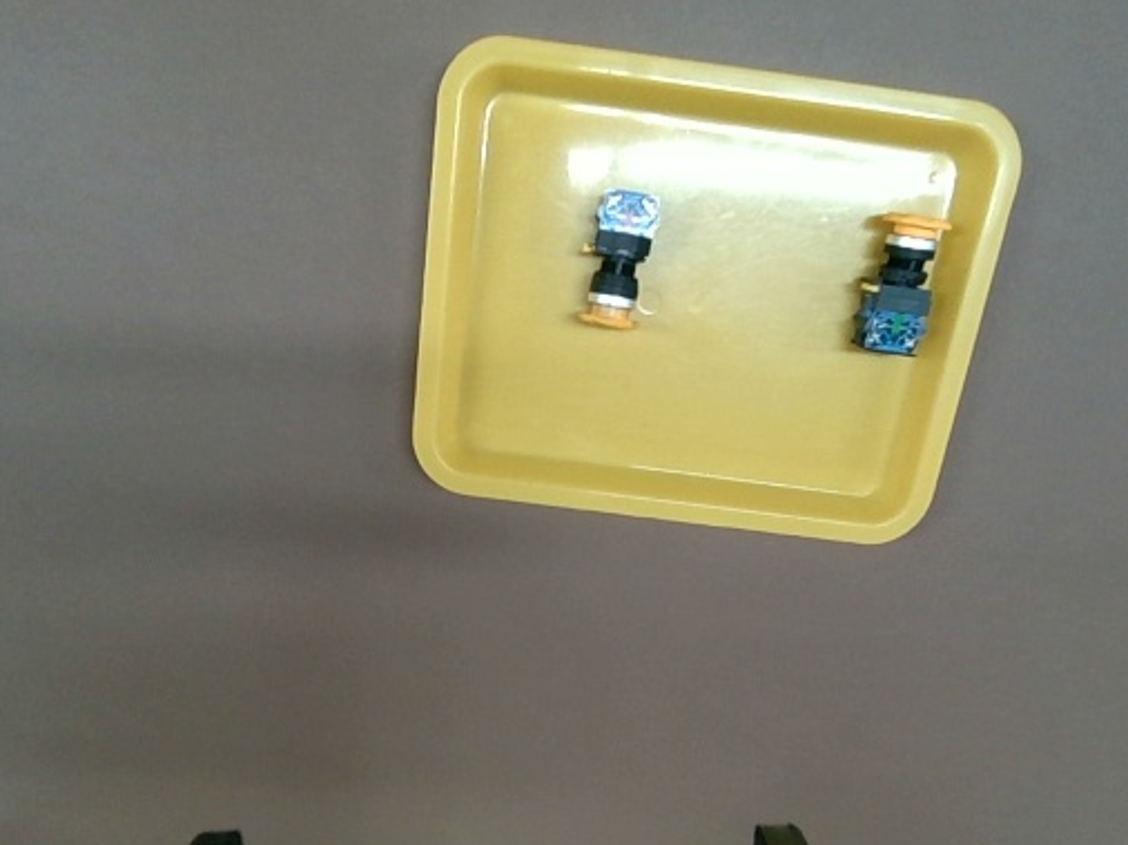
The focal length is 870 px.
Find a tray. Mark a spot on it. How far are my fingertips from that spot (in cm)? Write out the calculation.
Where the fingertips would meet: at (501, 843), depth ≈ 16.4 cm
Tray: at (509, 438), depth ≈ 56.8 cm
Ahead = object depth - fingertip depth = 56.8 - 16.4 = 40.4 cm
Right of the fingertips ≈ -2.1 cm
Down from the fingertips ≈ -12.0 cm
Total distance = √(ahead² + right² + down²) = √(40.4² + (-2.1)² + (-12.0)²) = 42.2 cm
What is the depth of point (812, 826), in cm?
65.3
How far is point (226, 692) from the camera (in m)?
0.627
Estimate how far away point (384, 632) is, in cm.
61.0
